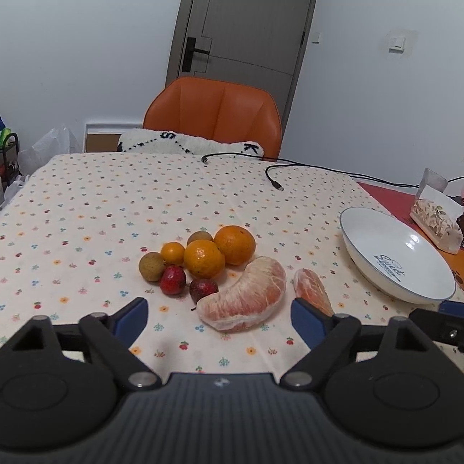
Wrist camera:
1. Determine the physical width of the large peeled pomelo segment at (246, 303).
~3.9 centimetres
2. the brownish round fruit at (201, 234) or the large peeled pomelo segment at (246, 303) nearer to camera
the large peeled pomelo segment
